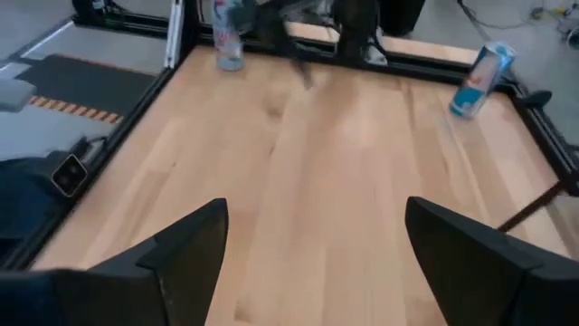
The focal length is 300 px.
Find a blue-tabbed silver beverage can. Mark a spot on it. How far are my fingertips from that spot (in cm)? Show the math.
Where the fingertips would meet: at (317, 212), depth ~ 10.9 cm
Blue-tabbed silver beverage can: at (498, 54), depth ~ 48.3 cm
Forward = object depth - fingertip depth = 48.3 - 10.9 = 37.4 cm
Right of the fingertips ~ 33.6 cm
Down from the fingertips ~ -19.6 cm
Distance = sqrt(forward**2 + right**2 + down**2) = sqrt(37.4**2 + 33.6**2 + (-19.6)**2) = 54.0 cm
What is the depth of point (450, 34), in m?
2.82
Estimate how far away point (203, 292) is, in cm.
8.2
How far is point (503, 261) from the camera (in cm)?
6.3
